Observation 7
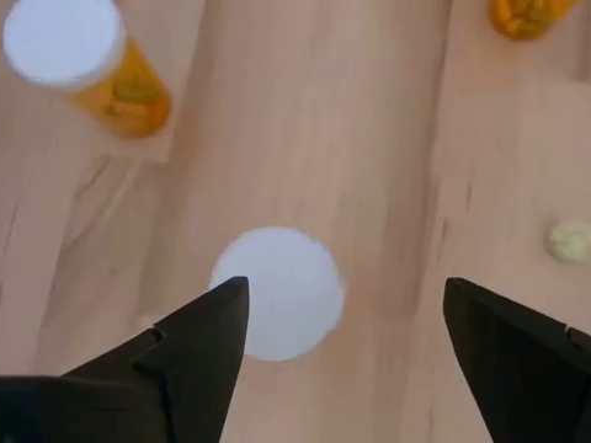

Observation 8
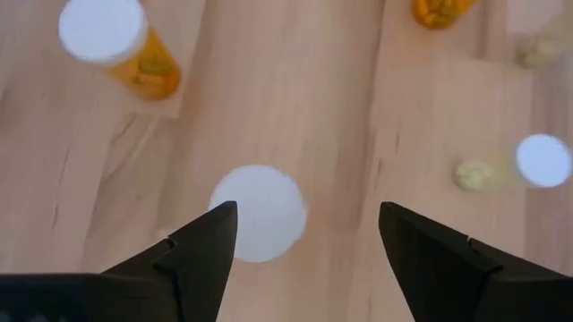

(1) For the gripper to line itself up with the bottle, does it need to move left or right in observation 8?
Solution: left
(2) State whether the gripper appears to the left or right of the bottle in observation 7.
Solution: right
